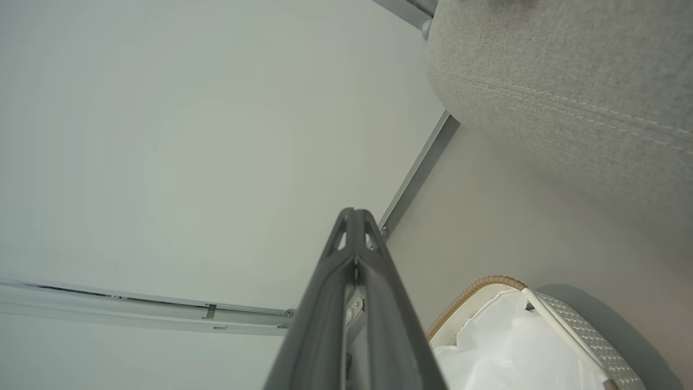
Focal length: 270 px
### More than 30 centimetres between the camera and pixel x=525, y=324? Answer yes or no.
yes

### Of pixel x=407, y=72 and pixel x=215, y=15, is the latter farther from the camera? Answer yes or no.
no

### How far off is pixel x=407, y=72 from pixel x=449, y=299? Round it.
55 centimetres

### Which one is closer to the lens, pixel x=573, y=45 or pixel x=397, y=251, in this image?
pixel x=573, y=45

### Give the 3D distance separating pixel x=573, y=45 and pixel x=525, y=324. Round it.
38 centimetres

